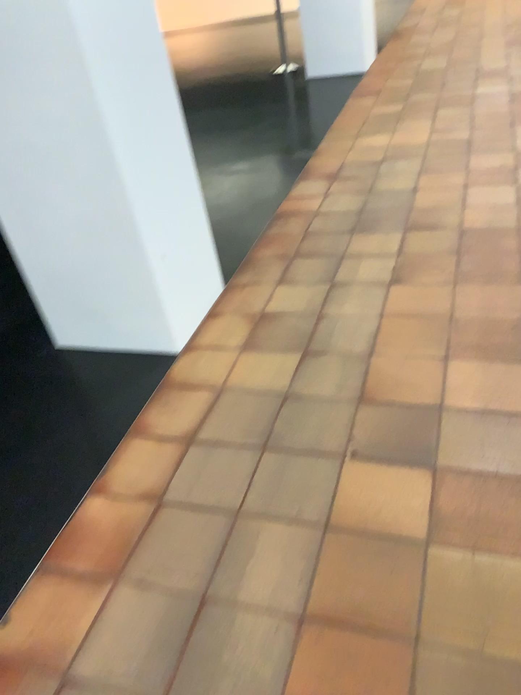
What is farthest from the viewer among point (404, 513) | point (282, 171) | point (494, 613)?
point (282, 171)

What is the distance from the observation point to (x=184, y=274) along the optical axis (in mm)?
2332

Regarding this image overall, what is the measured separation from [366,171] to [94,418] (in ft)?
7.75

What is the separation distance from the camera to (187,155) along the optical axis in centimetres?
229

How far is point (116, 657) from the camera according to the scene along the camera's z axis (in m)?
1.33

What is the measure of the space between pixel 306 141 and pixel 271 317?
94.6 inches

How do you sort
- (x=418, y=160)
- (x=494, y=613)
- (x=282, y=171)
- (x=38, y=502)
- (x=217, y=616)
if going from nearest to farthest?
(x=494, y=613), (x=217, y=616), (x=38, y=502), (x=418, y=160), (x=282, y=171)

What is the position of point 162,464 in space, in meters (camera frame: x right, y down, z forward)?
(-0.30, 0.39, 1.81)

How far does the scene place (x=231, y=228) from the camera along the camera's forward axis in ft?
10.5

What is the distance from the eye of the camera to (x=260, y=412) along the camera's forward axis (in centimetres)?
192

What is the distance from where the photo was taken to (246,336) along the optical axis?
2303mm

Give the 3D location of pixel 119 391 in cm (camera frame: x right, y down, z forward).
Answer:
(-52, 19, 217)

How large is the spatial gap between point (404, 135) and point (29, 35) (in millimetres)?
2913

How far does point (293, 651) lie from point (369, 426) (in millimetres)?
715

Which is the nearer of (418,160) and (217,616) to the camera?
(217,616)

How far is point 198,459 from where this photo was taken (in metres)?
1.80

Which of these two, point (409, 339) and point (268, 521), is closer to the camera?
point (268, 521)

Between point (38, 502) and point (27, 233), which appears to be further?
point (27, 233)

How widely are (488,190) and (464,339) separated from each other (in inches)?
54.0

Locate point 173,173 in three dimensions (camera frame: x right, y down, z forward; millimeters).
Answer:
(-324, -629, 2189)

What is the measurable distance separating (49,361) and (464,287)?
173 centimetres

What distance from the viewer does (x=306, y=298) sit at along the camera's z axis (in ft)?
8.07

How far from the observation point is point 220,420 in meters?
1.93
